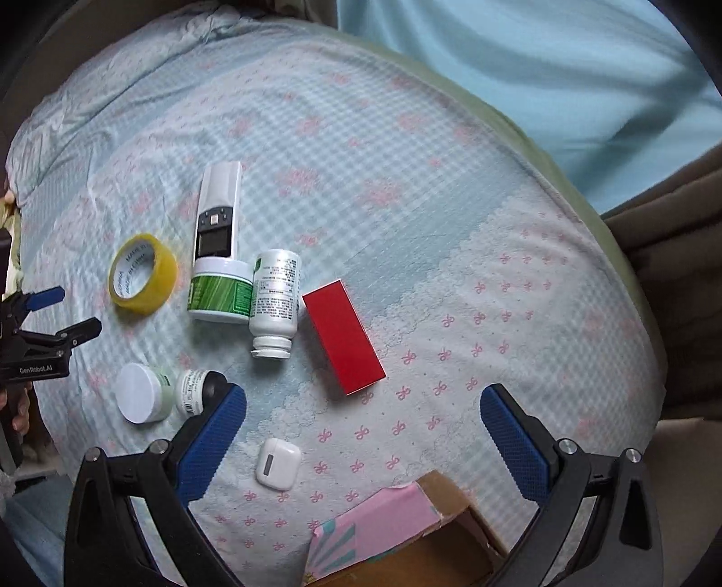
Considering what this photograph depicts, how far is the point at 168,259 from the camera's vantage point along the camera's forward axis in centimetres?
27.5

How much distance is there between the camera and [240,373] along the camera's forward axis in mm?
276

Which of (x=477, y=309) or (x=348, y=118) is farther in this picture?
(x=348, y=118)

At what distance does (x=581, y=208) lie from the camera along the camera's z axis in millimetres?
356

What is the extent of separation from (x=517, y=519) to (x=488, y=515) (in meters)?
0.06

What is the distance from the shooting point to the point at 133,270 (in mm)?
285

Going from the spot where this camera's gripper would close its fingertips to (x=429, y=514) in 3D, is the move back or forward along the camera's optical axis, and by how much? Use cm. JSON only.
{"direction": "forward", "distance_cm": 4.9}

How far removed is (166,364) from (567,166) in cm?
94.2

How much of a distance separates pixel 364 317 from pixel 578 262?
13.64 inches

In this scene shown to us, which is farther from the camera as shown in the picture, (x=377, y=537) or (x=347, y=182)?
(x=347, y=182)

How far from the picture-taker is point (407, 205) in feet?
1.08

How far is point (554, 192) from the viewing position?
346 mm

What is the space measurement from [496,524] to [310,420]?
280mm

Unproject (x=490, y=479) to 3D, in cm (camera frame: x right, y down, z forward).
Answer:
(15.4, 20.5, 26.0)

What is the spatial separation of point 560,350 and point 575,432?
0.412 ft

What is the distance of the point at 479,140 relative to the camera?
364 millimetres

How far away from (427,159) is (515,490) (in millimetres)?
466

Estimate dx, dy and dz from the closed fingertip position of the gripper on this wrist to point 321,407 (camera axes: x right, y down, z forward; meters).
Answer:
(-0.043, 0.068, 0.147)

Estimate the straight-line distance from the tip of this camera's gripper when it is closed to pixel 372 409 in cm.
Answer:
16.5

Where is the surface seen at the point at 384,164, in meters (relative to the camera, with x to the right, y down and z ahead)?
(0.031, -0.195, 0.342)

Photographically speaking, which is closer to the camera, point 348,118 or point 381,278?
point 381,278

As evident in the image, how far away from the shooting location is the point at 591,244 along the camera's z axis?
1.090 ft

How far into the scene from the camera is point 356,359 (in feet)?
0.82

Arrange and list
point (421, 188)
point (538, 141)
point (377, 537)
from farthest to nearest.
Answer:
1. point (538, 141)
2. point (421, 188)
3. point (377, 537)

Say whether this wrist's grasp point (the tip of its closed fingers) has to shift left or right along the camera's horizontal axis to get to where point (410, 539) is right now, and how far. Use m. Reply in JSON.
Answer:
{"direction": "right", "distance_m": 0.037}

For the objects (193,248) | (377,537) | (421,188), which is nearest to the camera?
(377,537)

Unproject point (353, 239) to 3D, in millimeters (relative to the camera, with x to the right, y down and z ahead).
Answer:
(-10, -80, 315)
